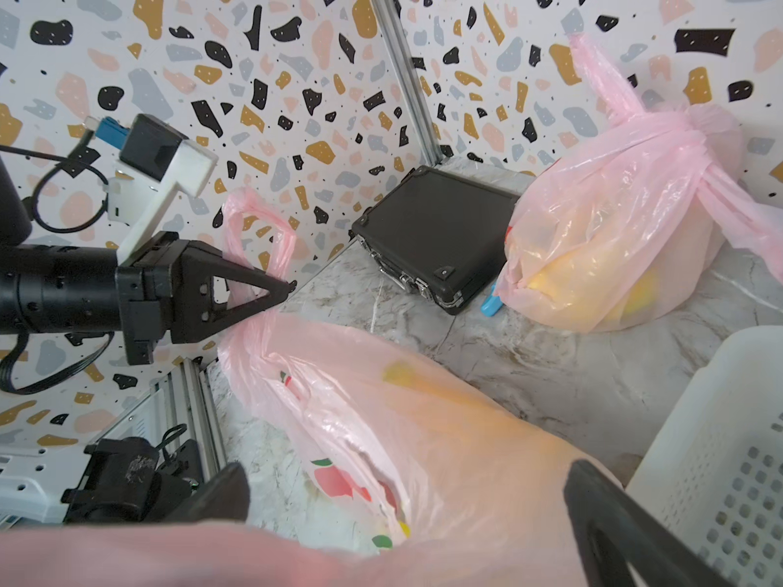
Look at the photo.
How far should the end effector advance along its axis to be level with the white basket seen at (x=760, y=475)? Answer: approx. 12 centimetres
lateral delta fingertips to the white basket seen at (x=760, y=475) Answer: right: 29 centimetres
